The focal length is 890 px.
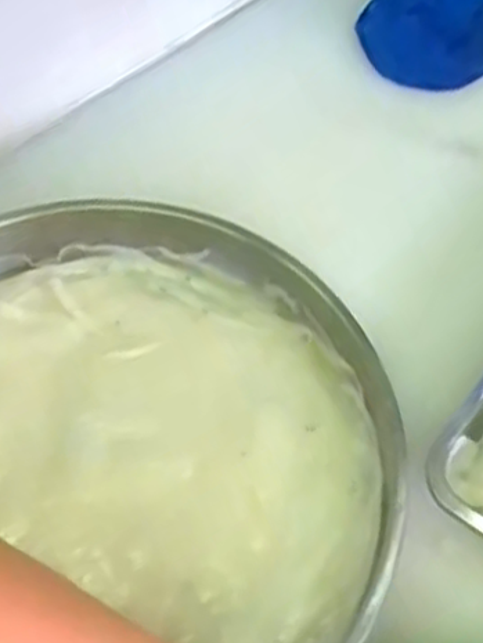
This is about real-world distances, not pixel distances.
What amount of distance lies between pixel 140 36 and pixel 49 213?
0.750 feet

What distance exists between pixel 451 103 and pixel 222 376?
369 millimetres

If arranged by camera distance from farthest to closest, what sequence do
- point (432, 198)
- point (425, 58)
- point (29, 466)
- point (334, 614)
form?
point (425, 58) > point (432, 198) > point (29, 466) > point (334, 614)

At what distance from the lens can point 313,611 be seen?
57.6 centimetres

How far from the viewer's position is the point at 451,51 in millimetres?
863

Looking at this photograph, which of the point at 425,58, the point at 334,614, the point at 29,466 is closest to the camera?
the point at 334,614

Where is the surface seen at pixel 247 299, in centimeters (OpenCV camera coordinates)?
(0.5, -1.7, 70.4)

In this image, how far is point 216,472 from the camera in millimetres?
628

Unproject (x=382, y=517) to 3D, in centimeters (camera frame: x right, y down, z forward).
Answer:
(9.8, 13.6, 60.4)

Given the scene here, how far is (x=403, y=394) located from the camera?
0.656 m

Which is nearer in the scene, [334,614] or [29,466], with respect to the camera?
[334,614]

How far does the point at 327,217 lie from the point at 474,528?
0.284 m

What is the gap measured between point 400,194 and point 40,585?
0.480m

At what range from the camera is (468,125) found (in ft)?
2.724

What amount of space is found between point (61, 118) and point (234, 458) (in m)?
0.377

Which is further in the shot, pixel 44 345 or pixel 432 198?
pixel 432 198

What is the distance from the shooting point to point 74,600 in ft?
1.401

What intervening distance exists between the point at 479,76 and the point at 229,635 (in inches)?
22.50

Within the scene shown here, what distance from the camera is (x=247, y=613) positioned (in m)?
0.582

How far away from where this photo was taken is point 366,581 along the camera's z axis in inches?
22.90

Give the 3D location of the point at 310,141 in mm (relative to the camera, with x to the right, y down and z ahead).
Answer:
(59, -150, 772)

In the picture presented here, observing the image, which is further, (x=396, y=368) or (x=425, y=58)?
(x=425, y=58)

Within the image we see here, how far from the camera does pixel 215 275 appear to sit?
28.48 inches
